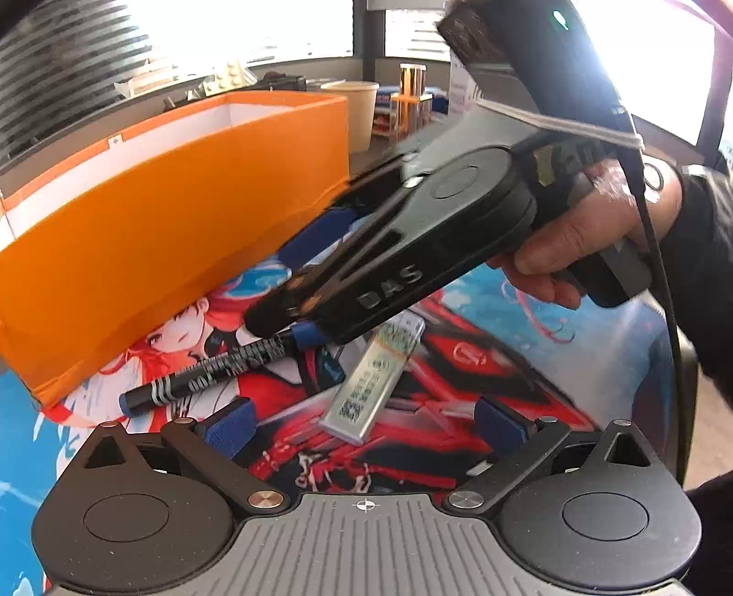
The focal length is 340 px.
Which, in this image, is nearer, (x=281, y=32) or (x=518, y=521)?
(x=518, y=521)

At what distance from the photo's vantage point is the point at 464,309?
211 millimetres

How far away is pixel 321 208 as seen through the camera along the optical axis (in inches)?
10.02

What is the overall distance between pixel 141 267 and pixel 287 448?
0.426 feet

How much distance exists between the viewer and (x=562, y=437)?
8.1 centimetres

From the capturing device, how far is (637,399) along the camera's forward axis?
0.158 m

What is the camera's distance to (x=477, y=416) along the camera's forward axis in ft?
0.446

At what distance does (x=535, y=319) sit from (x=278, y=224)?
0.614 feet

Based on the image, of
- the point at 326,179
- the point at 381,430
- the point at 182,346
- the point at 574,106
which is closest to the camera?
the point at 574,106

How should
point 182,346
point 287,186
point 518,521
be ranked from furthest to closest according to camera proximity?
1. point 287,186
2. point 182,346
3. point 518,521

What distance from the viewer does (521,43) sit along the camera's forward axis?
2.97 inches

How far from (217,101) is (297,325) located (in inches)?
12.14

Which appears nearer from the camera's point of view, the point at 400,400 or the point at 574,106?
the point at 574,106

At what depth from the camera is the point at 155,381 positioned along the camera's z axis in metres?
0.153

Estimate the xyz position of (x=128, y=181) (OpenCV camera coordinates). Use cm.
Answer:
(-12.4, -7.0, 13.5)

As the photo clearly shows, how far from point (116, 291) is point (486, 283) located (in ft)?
0.779

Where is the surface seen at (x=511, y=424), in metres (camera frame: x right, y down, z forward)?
(0.048, 0.036, 0.104)

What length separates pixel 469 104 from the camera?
27.6 cm

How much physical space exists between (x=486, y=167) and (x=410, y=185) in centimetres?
3.6

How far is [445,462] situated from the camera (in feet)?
0.466

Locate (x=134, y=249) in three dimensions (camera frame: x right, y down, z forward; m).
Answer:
(-0.130, -0.037, 0.156)

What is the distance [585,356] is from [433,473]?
125 mm

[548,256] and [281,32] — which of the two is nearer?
[548,256]
